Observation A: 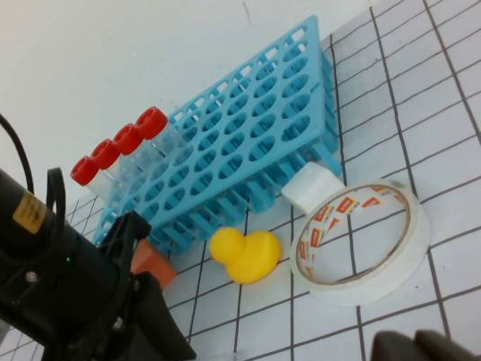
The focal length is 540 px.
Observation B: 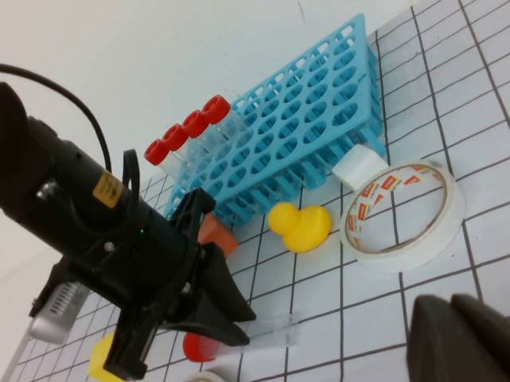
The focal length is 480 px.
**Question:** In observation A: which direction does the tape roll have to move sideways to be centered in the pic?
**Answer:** left

